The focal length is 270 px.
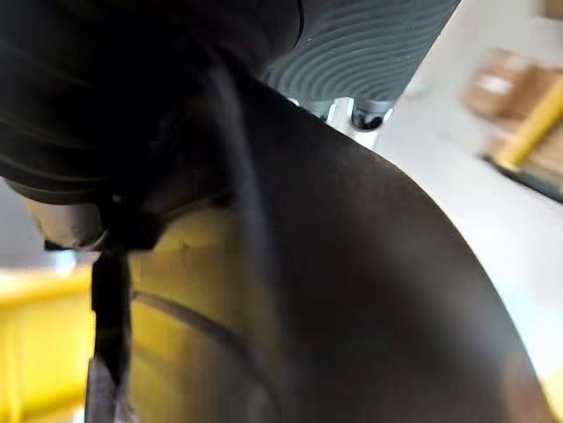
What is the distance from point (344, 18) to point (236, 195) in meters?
0.094

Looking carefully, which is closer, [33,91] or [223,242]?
[33,91]

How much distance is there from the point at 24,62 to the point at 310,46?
9.5 cm

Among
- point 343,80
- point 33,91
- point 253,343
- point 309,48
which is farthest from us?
point 343,80

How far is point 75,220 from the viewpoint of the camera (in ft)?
0.230

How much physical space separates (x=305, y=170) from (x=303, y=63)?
7.4 centimetres

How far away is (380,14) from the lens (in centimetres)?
13.2

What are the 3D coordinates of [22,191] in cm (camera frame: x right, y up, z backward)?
(-6.0, 0.7, -6.2)

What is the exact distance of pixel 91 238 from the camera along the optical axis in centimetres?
7.6

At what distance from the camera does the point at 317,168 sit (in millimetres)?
77

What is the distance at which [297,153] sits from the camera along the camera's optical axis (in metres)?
0.075

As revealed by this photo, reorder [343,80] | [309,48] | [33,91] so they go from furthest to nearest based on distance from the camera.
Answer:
1. [343,80]
2. [309,48]
3. [33,91]

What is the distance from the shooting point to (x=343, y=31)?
0.156m

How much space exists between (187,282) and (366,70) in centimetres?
16.0

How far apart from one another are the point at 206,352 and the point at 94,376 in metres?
0.039

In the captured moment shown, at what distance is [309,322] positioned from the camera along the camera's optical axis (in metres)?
0.076

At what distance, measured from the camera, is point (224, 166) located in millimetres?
63

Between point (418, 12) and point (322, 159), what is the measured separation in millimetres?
203

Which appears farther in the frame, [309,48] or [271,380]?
[309,48]

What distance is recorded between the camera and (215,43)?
61mm

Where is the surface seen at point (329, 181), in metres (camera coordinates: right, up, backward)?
(0.016, 0.012, -0.079)

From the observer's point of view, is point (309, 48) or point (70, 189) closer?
point (70, 189)

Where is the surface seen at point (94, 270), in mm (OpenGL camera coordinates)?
(-51, -14, -74)
